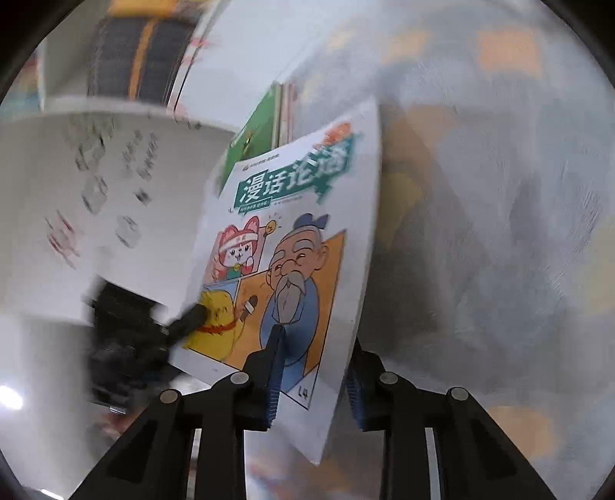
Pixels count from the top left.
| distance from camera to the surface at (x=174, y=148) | 1346 millimeters |
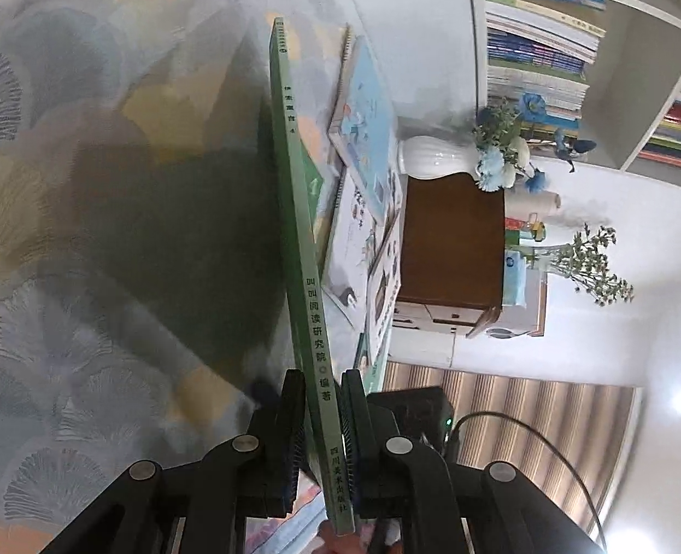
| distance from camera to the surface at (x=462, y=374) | 1750 millimeters |
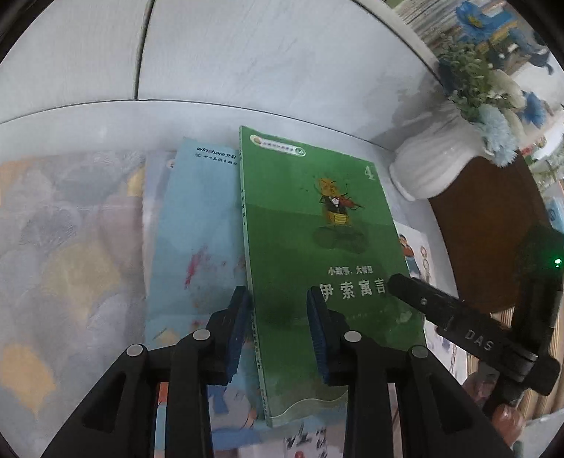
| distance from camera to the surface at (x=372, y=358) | 68 millimeters |
